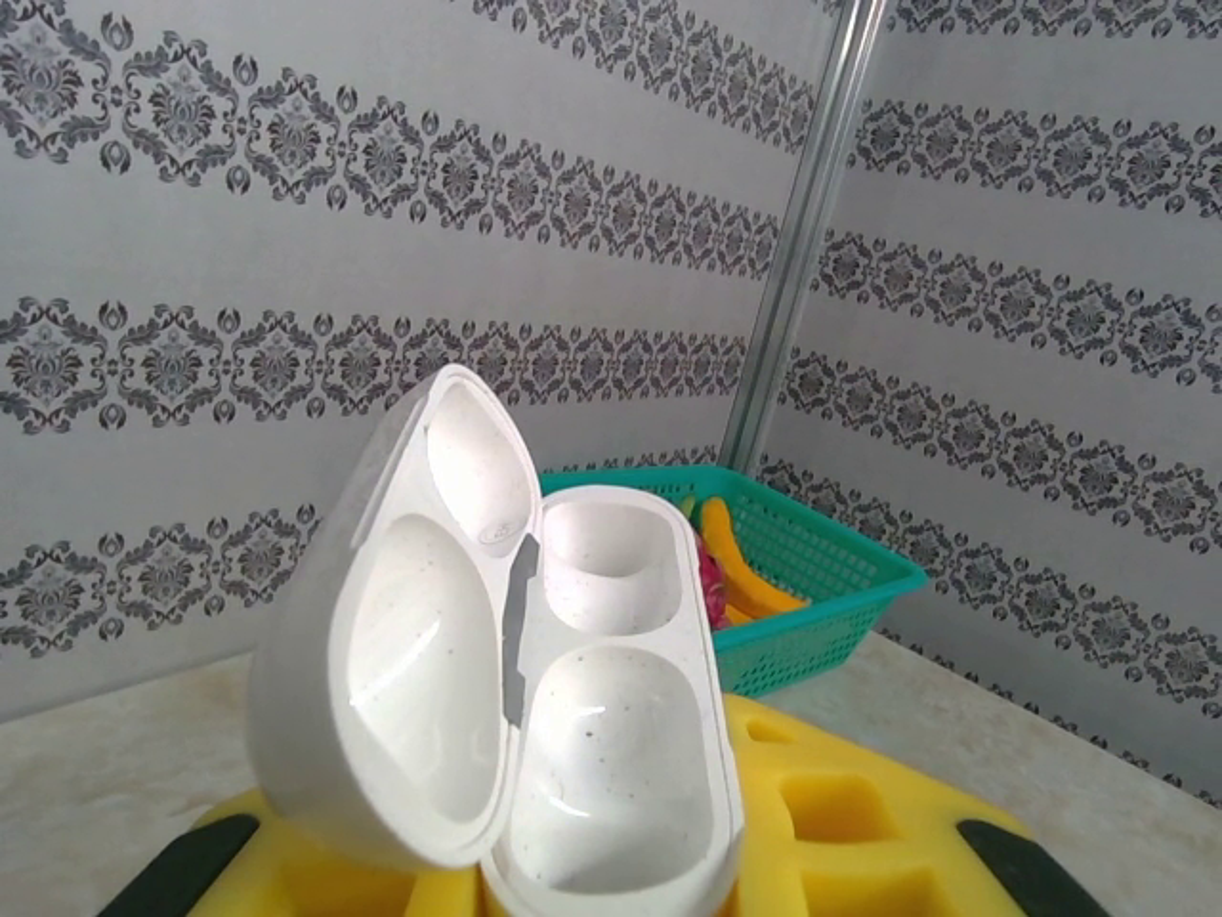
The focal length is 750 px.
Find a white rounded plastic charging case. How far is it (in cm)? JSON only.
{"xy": [485, 688], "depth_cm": 6.6}
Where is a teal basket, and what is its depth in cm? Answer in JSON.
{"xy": [804, 553], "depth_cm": 72.0}
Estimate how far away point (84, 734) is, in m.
0.42
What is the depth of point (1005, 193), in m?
0.71
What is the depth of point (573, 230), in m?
0.61
